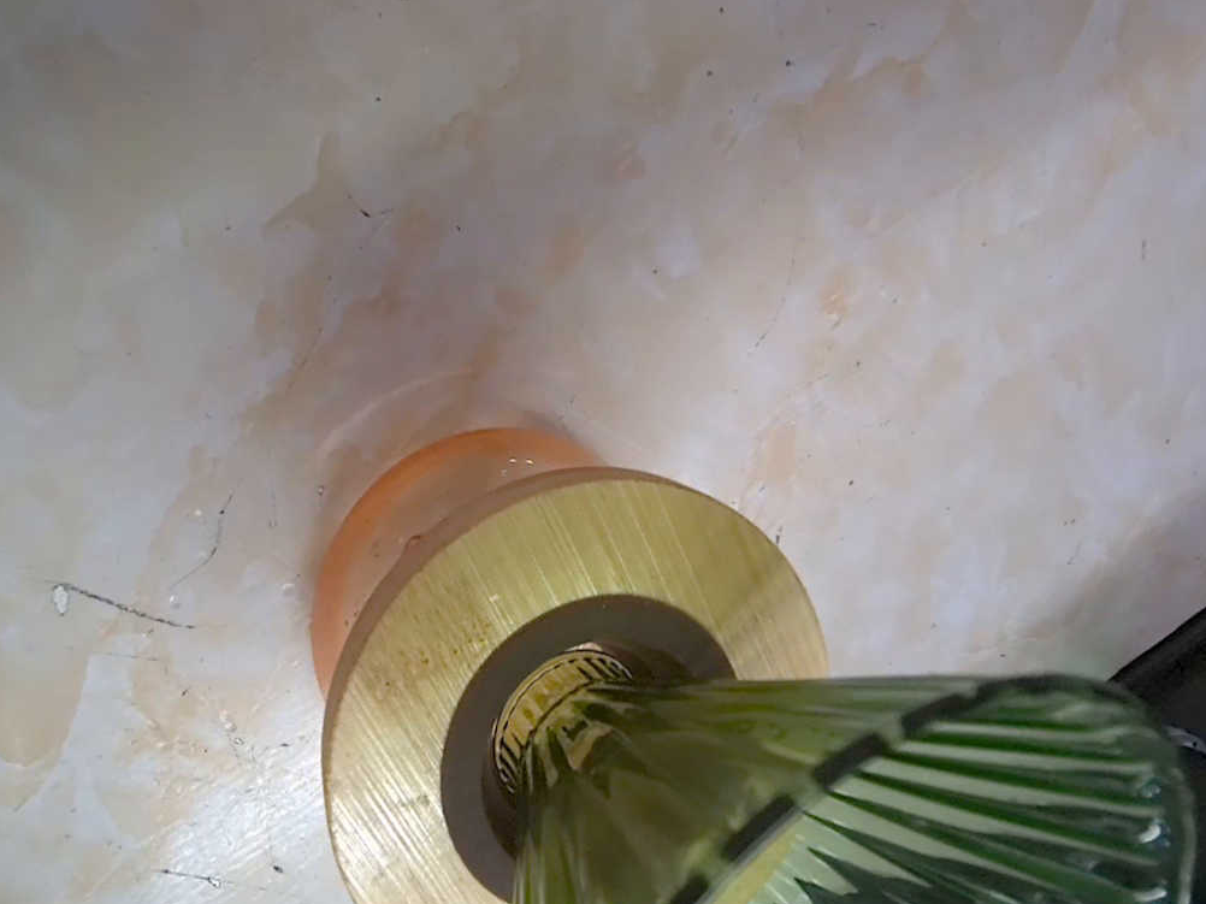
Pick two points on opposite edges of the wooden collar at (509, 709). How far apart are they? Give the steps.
Actual span ≈ 9.1 cm
Endpoints: (341, 872), (724, 504)
Apparent span = √((724 − 341)² + (872 − 504)²) = 531 px
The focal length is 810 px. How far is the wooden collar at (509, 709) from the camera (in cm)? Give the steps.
Distance = focal length × actual span / apparent span = 810 × 9.1 / 531 = 13.9 cm
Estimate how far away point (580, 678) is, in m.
0.15
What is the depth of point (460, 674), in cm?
13.7
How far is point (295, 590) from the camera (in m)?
0.23
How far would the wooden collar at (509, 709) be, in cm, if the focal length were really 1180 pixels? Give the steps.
Distance = focal length × actual span / apparent span = 1180 × 9.1 / 531 = 20.2 cm
